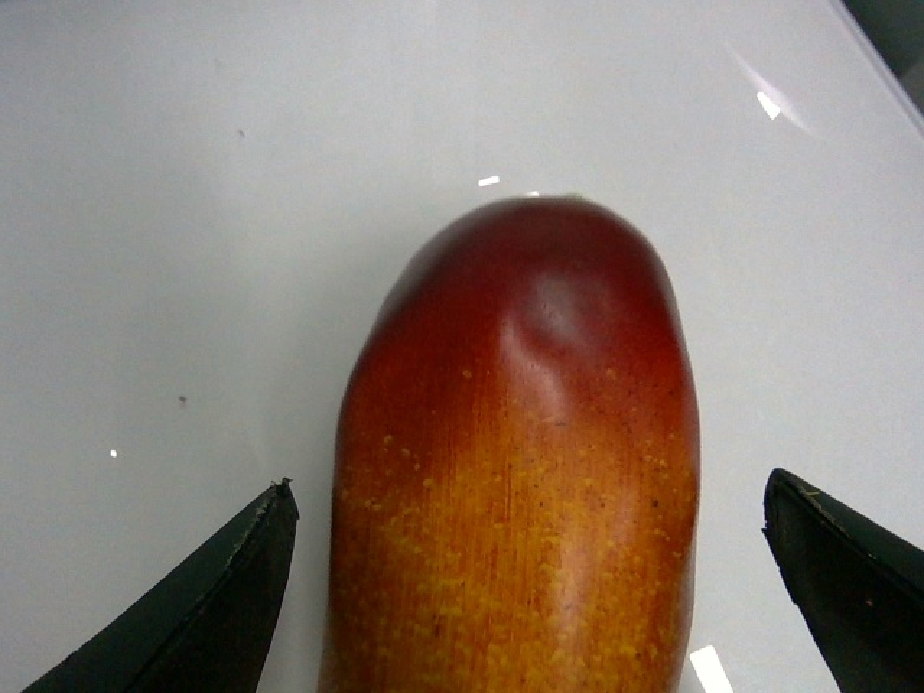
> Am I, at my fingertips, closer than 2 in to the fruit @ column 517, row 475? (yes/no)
yes
